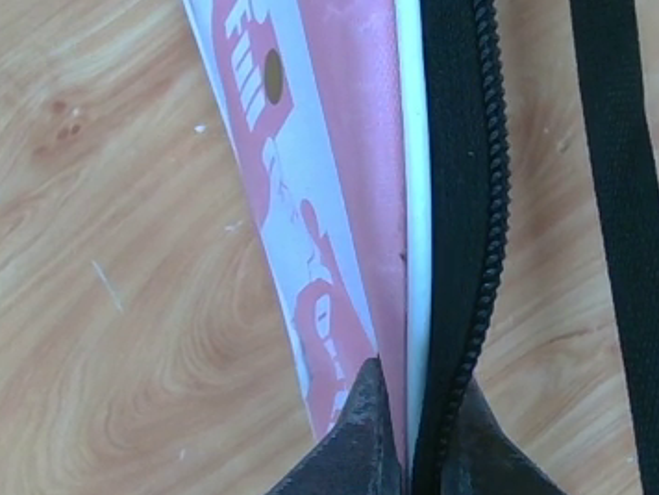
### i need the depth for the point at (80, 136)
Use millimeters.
329 mm

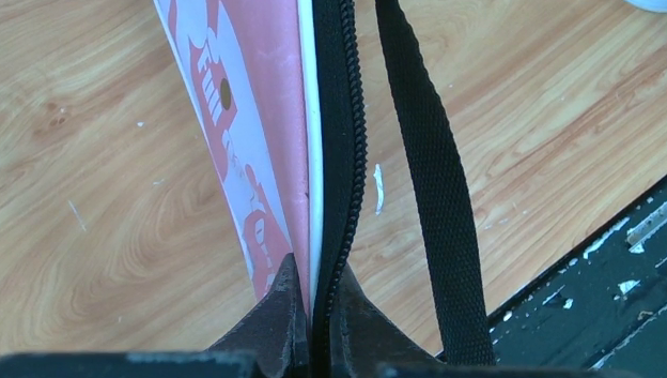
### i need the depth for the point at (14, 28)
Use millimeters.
300 mm

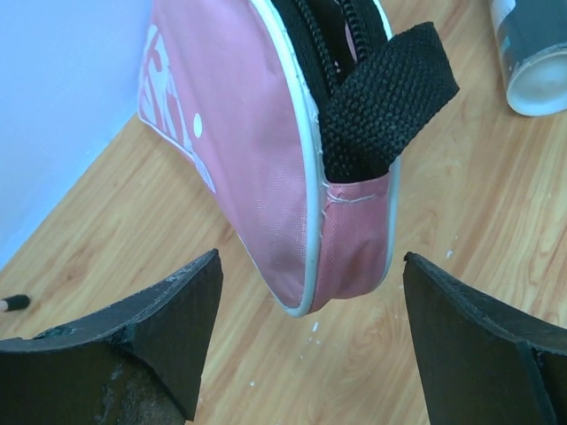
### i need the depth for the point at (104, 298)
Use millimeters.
455 mm

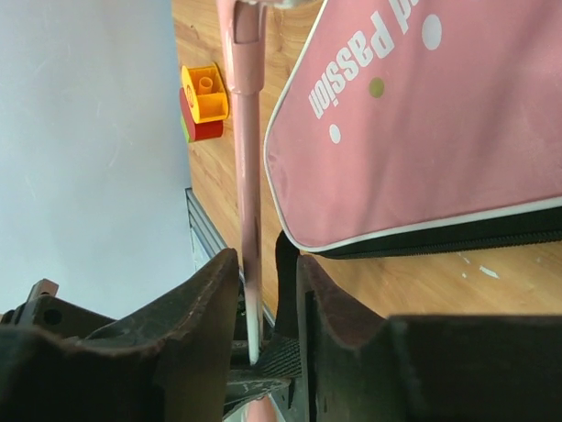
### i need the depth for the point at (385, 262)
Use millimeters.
222 mm

